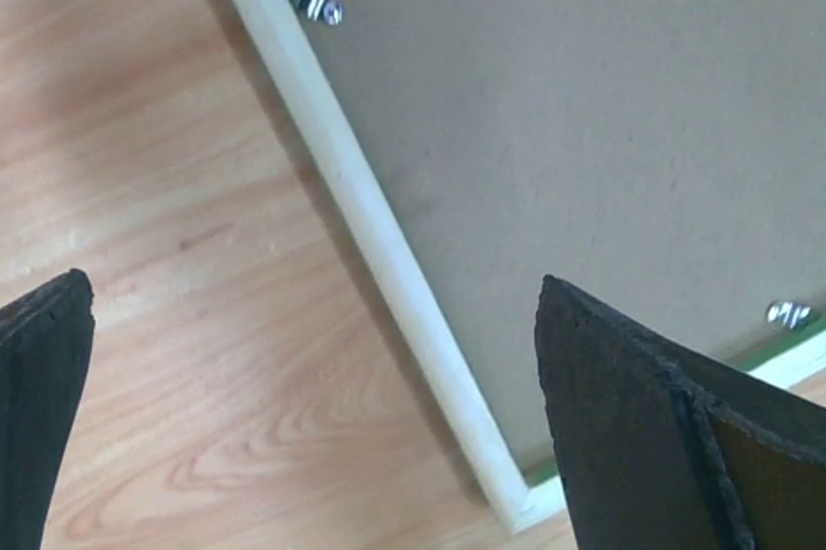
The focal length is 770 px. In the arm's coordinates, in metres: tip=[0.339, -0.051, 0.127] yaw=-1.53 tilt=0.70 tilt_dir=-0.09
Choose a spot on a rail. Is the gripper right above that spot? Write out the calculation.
Rail: at (336, 177)
Spot straight below the gripper: (275, 185)
Offset right in the picture ≈ 0.021 m
Offset up in the picture ≈ 0.002 m
Picture right, in the arm's axes = (cos(yaw), sin(yaw)) = (cos(-1.53), sin(-1.53)) = (0.041, -0.999)
Picture up, in the arm's axes = (-sin(yaw), cos(yaw)) = (0.999, 0.041)
Move = offset right × picture right + offset up × picture up = 0.021 × (0.041, -0.999) + 0.002 × (0.999, 0.041) = (0.003, -0.021) m
Goal = tip + move = (0.339, -0.051) + (0.003, -0.021) = (0.342, -0.072) m
Length of the move = √(0.003² + (-0.021)²) = 0.021 m
Lined up (within 0.02 m)? 0.021 ≥ 0.02, so no
